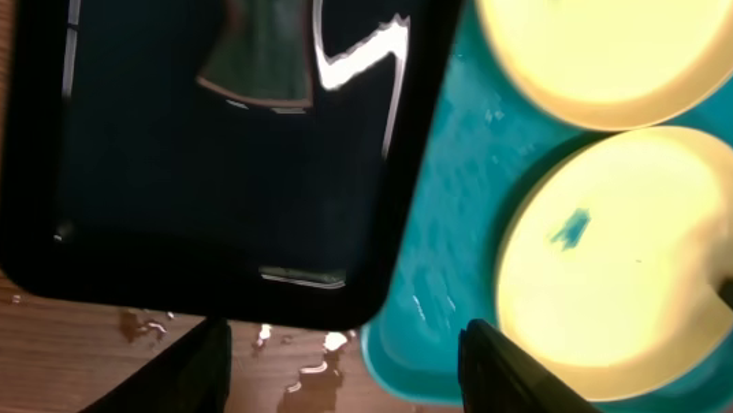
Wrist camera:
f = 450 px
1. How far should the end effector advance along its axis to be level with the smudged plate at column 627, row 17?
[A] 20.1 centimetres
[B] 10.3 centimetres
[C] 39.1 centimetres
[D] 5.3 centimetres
[A] 20.1 centimetres
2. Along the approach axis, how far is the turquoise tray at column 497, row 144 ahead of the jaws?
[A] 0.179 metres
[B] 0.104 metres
[A] 0.179 metres
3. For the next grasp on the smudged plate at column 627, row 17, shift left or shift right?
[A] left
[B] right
[B] right
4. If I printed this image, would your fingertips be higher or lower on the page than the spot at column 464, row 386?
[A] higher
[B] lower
[A] higher
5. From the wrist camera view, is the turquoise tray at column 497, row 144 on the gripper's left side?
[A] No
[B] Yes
[A] No
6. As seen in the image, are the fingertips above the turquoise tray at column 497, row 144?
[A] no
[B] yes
[A] no
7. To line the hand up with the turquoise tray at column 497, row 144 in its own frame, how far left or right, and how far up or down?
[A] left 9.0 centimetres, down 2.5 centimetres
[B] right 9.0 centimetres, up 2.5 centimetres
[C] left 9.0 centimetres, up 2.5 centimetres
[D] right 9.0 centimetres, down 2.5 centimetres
[D] right 9.0 centimetres, down 2.5 centimetres
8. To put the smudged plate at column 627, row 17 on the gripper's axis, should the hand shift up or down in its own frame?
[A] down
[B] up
[B] up
